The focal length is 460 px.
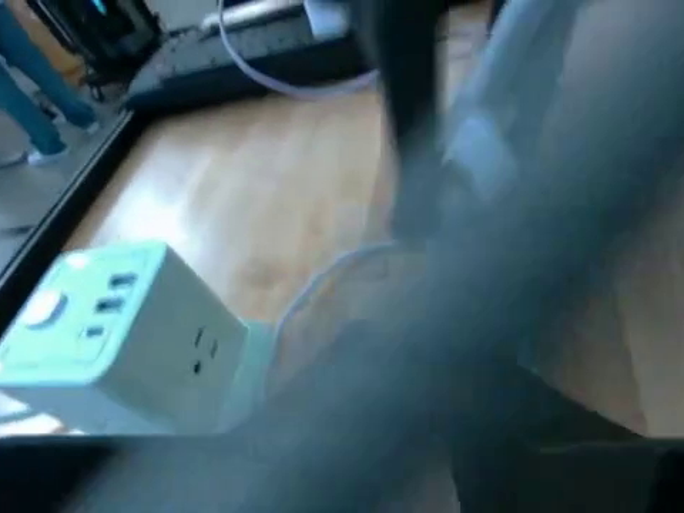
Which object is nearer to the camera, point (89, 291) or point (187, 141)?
point (89, 291)

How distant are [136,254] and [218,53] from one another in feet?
1.070

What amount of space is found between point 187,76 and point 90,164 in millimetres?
124

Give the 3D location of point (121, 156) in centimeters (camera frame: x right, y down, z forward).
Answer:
(-21.8, -10.0, 46.6)

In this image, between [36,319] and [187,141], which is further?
[187,141]

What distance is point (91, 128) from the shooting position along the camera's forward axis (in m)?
2.847

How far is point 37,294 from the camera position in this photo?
20.6 centimetres

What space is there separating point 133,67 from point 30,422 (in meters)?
3.302

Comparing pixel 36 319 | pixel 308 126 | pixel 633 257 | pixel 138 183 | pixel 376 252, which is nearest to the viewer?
pixel 36 319

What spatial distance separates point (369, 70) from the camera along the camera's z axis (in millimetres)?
405

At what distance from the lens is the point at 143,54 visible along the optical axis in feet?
9.975

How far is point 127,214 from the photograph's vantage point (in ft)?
1.306

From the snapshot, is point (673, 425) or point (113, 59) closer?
point (673, 425)

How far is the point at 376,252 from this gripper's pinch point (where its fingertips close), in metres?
0.157

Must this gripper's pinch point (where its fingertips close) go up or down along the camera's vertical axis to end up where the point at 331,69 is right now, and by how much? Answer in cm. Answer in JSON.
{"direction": "up", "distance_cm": 18.5}

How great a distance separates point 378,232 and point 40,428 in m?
0.229

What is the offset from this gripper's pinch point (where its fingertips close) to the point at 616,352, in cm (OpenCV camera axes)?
(10.1, 2.1, 8.0)

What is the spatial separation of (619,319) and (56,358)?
22.9 cm

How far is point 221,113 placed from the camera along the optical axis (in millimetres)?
462

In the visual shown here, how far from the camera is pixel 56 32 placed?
9.635 ft

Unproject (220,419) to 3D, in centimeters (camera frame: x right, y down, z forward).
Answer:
(-5.6, 7.6, 21.5)

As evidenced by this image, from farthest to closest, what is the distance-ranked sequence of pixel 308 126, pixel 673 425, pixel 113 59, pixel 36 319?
pixel 113 59 > pixel 308 126 > pixel 36 319 > pixel 673 425

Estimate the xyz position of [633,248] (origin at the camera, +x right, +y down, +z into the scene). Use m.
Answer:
(0.141, -0.004, 0.216)

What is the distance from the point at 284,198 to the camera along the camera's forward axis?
337 mm

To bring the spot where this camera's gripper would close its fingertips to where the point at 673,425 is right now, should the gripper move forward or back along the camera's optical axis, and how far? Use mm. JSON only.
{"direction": "forward", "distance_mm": 56}

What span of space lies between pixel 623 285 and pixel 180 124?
1.397 ft

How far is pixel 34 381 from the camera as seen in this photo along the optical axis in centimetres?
17.2
